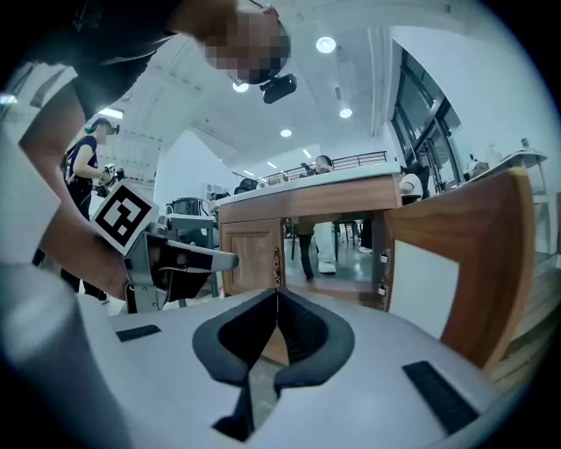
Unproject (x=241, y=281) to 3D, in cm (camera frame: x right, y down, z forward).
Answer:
(-14.1, 22.0, 43.5)

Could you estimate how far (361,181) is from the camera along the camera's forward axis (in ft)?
0.84

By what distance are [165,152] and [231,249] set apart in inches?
133.13

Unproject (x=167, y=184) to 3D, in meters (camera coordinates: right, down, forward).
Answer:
(-2.460, -0.767, 2.318)

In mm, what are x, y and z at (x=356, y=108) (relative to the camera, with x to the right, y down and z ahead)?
(2830, -4212, 3720)

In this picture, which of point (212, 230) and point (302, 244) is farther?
point (212, 230)

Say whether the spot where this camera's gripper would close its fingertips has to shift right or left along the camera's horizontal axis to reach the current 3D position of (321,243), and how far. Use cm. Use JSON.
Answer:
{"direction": "right", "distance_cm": 29.9}

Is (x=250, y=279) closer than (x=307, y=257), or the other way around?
(x=250, y=279)

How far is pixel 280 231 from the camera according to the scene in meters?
0.36

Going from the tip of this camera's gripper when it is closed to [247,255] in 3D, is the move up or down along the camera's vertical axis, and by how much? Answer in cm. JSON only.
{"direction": "down", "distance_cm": 6.5}

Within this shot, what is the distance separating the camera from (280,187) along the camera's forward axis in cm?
35.8

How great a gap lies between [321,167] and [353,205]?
1198mm

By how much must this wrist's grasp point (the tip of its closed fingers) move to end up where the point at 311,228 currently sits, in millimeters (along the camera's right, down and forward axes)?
(124, -20, 395)

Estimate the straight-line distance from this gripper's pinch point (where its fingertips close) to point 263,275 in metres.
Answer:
0.31

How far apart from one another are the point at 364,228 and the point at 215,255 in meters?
1.72

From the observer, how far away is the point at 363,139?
189.93 inches

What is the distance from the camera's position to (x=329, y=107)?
387.9 cm

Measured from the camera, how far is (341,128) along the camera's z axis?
15.784ft

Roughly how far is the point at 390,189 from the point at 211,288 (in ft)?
4.44

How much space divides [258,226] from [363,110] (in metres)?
6.28

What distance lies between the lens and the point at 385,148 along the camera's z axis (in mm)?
4383

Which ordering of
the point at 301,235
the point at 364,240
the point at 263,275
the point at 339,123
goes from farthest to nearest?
the point at 339,123 → the point at 364,240 → the point at 301,235 → the point at 263,275

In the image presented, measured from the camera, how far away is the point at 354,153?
507.7 cm

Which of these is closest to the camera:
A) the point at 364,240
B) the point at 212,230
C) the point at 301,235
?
the point at 301,235

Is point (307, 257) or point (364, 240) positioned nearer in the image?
point (307, 257)

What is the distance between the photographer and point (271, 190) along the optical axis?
0.37m

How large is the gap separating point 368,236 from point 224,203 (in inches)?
63.21
